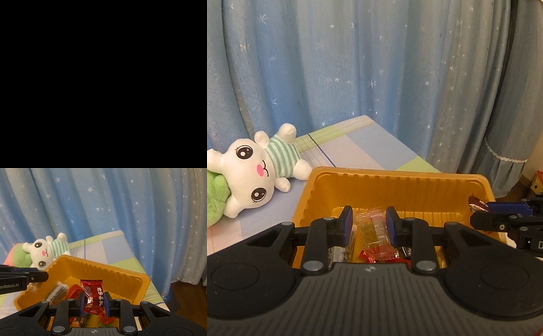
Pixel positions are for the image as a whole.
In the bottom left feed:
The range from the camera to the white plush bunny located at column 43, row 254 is 0.40 m.
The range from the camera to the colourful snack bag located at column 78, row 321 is 0.21 m.
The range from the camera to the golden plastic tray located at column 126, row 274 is 0.23 m.
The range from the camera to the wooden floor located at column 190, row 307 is 0.81 m.
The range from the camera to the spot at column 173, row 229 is 0.59 m.
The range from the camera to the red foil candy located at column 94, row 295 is 0.14 m.
